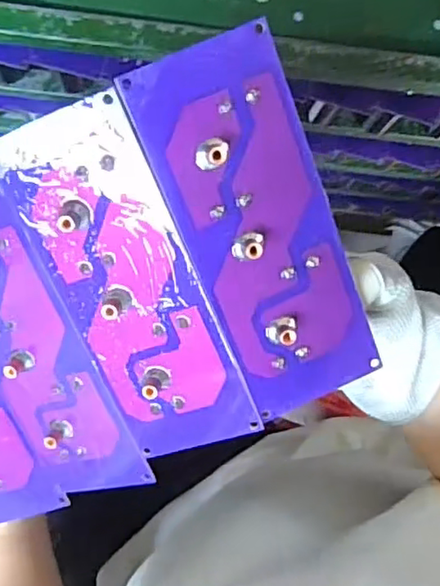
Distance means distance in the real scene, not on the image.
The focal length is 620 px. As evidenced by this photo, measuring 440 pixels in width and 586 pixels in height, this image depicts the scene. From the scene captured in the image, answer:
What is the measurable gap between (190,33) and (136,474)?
0.286 meters

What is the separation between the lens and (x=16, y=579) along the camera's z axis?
37.4 centimetres

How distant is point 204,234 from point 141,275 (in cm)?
2.8

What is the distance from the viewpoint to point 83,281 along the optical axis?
23.0 cm

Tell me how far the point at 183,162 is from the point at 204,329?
62 mm

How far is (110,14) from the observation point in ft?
1.313

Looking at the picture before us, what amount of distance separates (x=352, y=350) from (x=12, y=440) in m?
0.156

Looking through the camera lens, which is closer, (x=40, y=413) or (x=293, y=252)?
(x=293, y=252)

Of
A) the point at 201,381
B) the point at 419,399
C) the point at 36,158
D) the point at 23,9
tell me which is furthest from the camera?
the point at 23,9

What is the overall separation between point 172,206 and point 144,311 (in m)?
0.042

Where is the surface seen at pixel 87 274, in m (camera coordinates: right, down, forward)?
(-0.049, -0.007, 0.228)

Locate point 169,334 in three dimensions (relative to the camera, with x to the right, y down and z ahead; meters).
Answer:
(-0.019, 0.016, 0.233)

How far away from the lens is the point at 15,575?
373mm

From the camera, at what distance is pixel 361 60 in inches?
16.32

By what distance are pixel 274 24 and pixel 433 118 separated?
0.555 feet

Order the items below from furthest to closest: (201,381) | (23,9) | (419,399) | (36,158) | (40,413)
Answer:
(23,9)
(419,399)
(40,413)
(201,381)
(36,158)

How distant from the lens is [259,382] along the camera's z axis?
0.238 m

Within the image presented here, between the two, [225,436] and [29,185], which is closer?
[29,185]

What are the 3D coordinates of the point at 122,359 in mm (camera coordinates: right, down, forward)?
(-38, 26, 240)

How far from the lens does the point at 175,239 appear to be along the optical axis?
0.218m

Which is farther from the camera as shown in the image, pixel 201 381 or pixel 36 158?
pixel 201 381

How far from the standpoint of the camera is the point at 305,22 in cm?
41.5

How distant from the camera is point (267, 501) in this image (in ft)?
1.093
